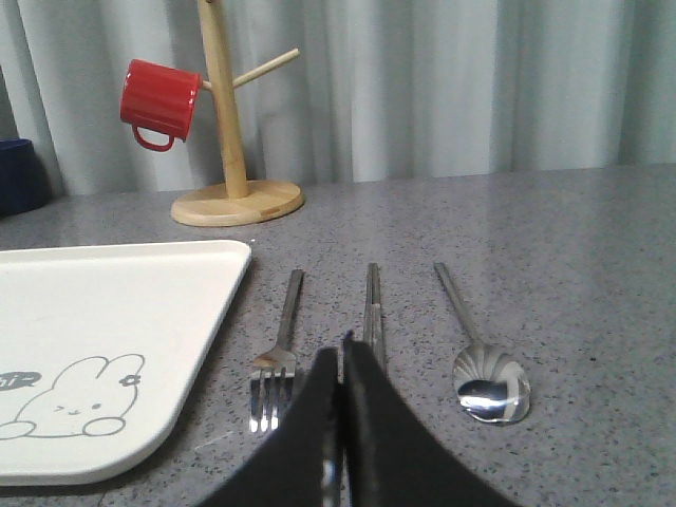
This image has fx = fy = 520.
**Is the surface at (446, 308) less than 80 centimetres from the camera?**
Yep.

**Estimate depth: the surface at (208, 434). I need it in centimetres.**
About 25.2 centimetres.

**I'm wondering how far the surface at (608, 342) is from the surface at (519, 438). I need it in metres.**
They're about 0.104 metres apart.

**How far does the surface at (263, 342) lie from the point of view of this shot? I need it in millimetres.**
The depth is 325 millimetres.

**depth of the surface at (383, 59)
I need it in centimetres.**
Looks like 61.8 centimetres.

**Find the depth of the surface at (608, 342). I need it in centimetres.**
30.2 centimetres.

